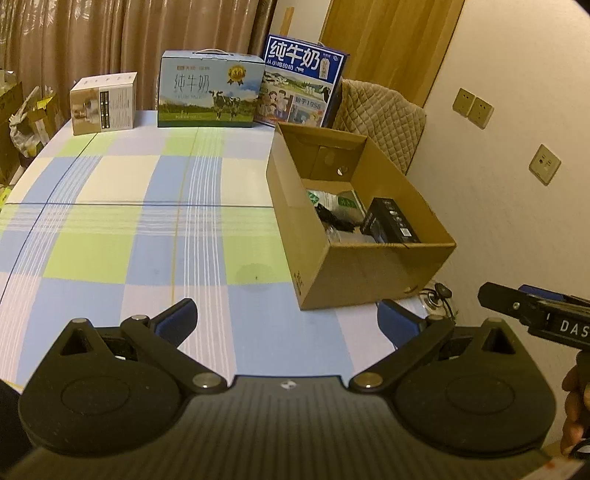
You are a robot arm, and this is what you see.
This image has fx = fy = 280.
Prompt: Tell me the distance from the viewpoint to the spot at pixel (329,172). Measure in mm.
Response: 616 mm

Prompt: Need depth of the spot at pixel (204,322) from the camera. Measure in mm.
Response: 323 mm

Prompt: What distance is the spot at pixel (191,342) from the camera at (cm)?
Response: 29.9 cm

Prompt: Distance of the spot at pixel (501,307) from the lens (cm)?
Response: 14.8 cm

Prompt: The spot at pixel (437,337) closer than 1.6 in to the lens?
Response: no

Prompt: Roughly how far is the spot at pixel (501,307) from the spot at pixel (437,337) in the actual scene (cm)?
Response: 12.6 cm

